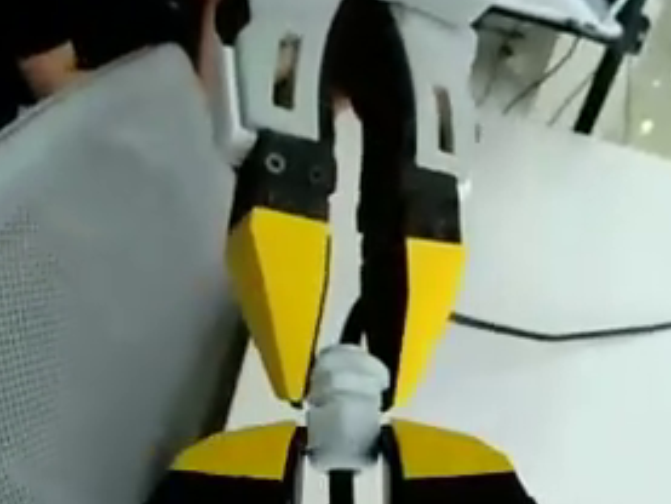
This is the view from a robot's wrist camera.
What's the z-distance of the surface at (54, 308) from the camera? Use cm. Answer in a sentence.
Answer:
From where the picture was taken, the surface at (54, 308) is about 22.7 centimetres away.
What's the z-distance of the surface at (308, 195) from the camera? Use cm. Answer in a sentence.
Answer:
From where the picture was taken, the surface at (308, 195) is about 13.8 centimetres away.
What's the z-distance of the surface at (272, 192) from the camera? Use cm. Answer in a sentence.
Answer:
From where the picture was taken, the surface at (272, 192) is about 13.3 centimetres away.
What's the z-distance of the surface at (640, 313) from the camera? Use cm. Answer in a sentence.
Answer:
From where the picture was taken, the surface at (640, 313) is about 40.6 centimetres away.
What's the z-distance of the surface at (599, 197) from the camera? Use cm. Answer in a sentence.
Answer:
From where the picture was taken, the surface at (599, 197) is about 51.9 centimetres away.
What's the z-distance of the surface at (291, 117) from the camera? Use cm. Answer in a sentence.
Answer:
From where the picture was taken, the surface at (291, 117) is about 13.8 centimetres away.
